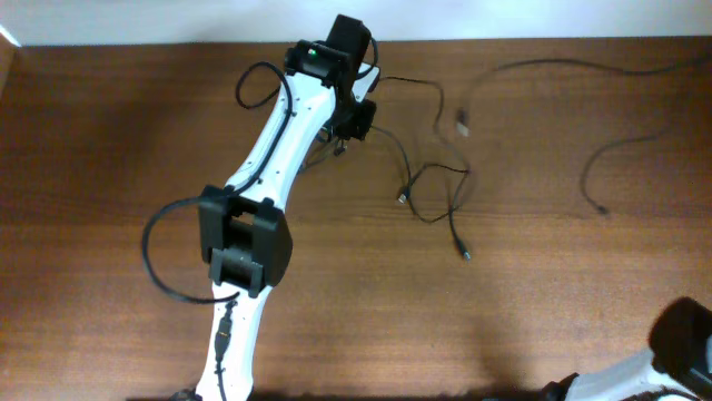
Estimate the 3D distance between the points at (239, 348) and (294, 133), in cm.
27.6
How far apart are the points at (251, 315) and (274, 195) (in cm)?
17.2
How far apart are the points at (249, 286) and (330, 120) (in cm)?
29.6
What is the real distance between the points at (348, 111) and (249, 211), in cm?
25.8
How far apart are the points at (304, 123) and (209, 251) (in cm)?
18.4
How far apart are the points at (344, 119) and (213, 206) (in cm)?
29.5
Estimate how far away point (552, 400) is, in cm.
69.8
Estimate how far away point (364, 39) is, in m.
0.716
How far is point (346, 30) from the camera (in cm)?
68.9
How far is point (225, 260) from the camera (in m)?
0.580
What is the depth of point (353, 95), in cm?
75.8
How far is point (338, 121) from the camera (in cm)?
76.7
